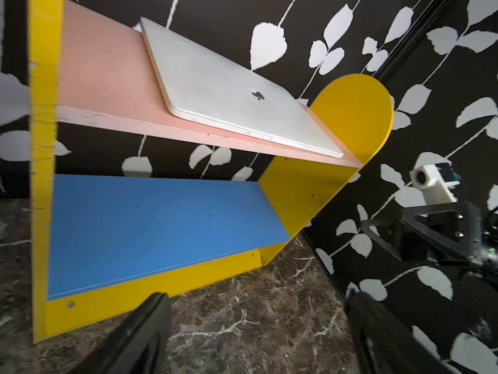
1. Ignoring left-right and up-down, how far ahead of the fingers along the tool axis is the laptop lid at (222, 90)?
22.7 centimeters.
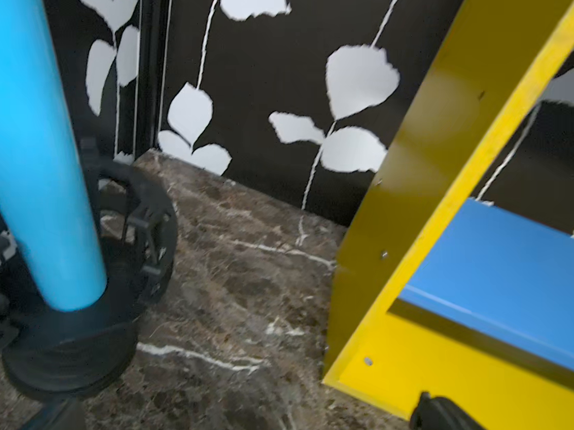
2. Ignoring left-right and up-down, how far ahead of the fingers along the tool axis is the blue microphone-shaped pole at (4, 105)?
4.9 centimeters.
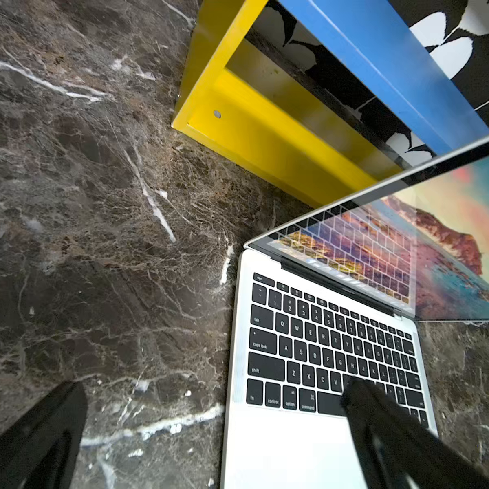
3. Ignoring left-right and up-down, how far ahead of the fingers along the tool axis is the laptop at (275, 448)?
5.5 centimeters.
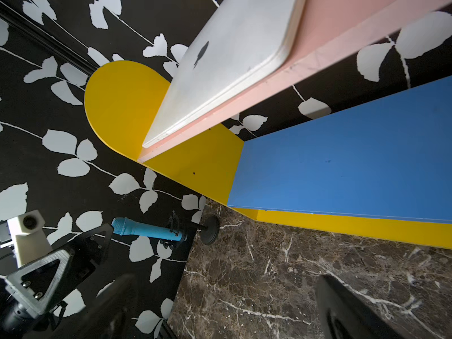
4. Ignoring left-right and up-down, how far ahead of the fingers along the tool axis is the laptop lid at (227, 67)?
11.4 centimeters.
